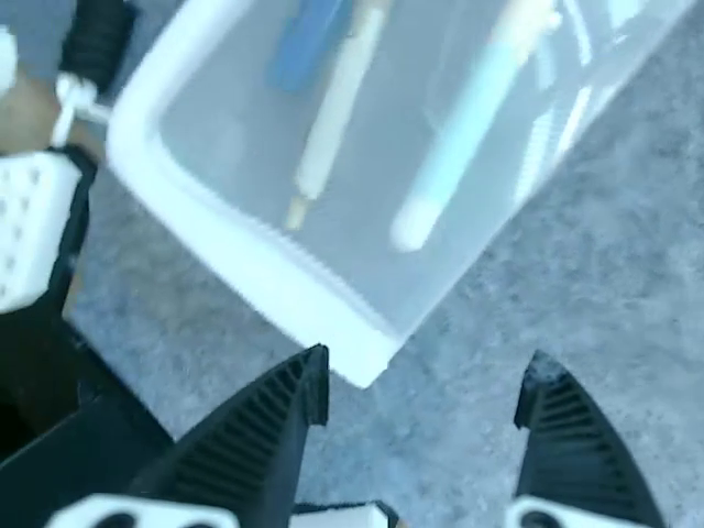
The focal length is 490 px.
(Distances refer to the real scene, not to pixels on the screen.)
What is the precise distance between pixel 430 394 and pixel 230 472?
114mm

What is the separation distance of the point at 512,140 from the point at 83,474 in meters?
0.199

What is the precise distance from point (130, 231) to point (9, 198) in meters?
0.038

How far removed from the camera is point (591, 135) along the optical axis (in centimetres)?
17.5

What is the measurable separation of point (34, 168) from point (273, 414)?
12.8 centimetres

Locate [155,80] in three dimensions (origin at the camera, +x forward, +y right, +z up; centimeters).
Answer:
(17.5, -7.4, 6.4)

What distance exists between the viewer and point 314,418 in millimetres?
118

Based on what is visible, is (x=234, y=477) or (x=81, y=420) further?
(x=81, y=420)

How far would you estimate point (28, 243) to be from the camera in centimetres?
16.7

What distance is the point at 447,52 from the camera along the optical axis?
0.565ft

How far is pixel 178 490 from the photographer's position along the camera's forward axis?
80 millimetres

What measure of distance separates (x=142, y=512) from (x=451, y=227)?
0.135 metres

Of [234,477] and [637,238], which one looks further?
[637,238]

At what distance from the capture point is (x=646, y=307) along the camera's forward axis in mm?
182

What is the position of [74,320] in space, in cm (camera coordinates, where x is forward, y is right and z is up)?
(18.6, -10.9, -2.1)

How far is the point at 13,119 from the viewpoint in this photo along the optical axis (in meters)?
0.172

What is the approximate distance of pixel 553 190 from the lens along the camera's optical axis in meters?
0.177

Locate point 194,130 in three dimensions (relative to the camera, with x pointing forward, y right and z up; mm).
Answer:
(177, -62, 48)

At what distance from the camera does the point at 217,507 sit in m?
0.078
